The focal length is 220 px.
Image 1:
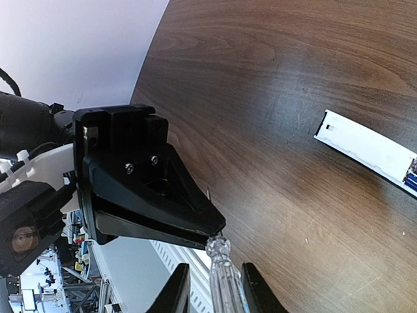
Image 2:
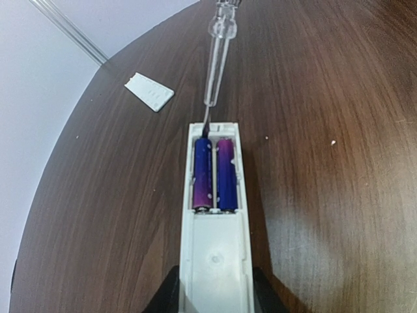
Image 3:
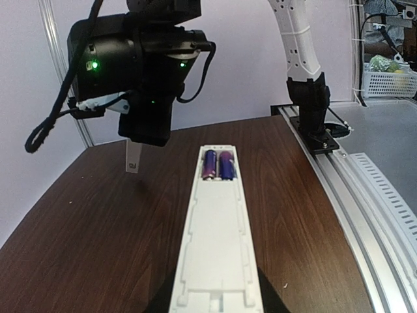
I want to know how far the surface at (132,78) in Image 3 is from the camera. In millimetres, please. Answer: 172
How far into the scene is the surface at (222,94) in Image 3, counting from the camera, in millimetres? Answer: 677
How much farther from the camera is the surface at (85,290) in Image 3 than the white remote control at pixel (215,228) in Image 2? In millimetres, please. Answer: 150
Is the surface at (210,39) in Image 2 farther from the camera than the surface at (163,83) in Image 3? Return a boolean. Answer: true
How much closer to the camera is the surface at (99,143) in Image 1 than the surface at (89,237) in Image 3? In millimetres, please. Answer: 204
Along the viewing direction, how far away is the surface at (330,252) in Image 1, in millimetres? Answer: 182
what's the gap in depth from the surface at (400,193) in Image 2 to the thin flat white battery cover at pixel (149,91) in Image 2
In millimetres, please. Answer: 179
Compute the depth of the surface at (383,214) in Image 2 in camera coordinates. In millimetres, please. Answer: 81
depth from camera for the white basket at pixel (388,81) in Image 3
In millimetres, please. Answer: 592
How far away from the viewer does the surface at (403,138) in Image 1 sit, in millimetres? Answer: 143
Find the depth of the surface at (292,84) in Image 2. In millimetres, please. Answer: 148
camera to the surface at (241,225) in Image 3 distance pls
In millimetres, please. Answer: 92
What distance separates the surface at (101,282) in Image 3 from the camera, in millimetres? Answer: 253
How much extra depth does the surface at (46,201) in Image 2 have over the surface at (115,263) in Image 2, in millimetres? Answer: 158
